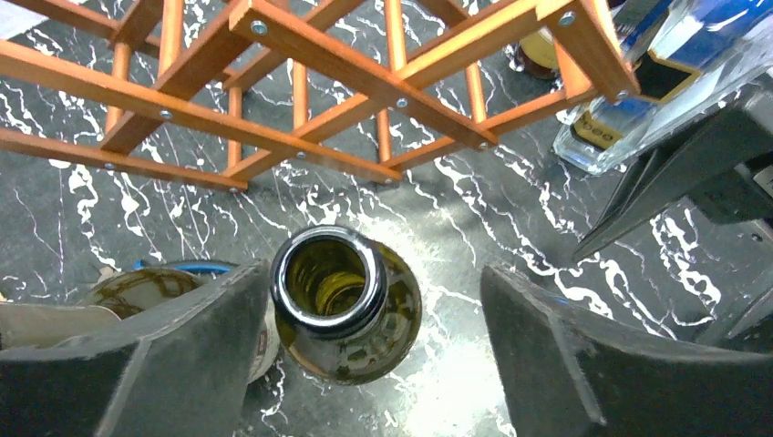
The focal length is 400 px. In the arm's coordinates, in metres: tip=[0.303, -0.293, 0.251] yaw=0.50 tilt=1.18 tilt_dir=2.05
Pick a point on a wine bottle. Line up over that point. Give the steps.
Wine bottle: pixel (363, 304)
Going straight down, the gripper lands at: (373, 269)
Gap right in the image ≈ -0.003 m
Gap up in the image ≈ -0.019 m
Image right, in the arm's axes = (cos(yaw), sin(yaw)) = (cos(0.50), sin(0.50)) = (0.878, 0.479)
Image up, in the arm's axes = (-sin(yaw), cos(yaw)) = (-0.479, 0.878)
Move = gap right * image right + gap up * image up = -0.003 * (0.878, 0.479) + (-0.019) * (-0.479, 0.878) = (0.006, -0.018) m
New position = tip + move = (0.303, -0.293) + (0.006, -0.018) = (0.309, -0.311) m
Length of the move = sqrt(0.006^2 + (-0.018)^2) = 0.019 m
Lined up before moving (within 0.02 m)? 0.019 < 0.02, so yes
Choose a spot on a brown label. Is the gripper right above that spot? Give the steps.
Brown label: pixel (592, 129)
Going straight down, the gripper lands at: (373, 269)
Gap right in the image ≈ 0.210 m
Gap up in the image ≈ 0.165 m
Image right, in the arm's axes = (cos(yaw), sin(yaw)) = (cos(0.50), sin(0.50)) = (0.878, 0.479)
Image up, in the arm's axes = (-sin(yaw), cos(yaw)) = (-0.479, 0.878)
Move = gap right * image right + gap up * image up = 0.210 * (0.878, 0.479) + 0.165 * (-0.479, 0.878) = (0.105, 0.245) m
New position = tip + move = (0.303, -0.293) + (0.105, 0.245) = (0.408, -0.048) m
Length of the move = sqrt(0.105^2 + 0.245^2) = 0.267 m
Lined up (within 0.02 m)? 0.267 >= 0.02, so no
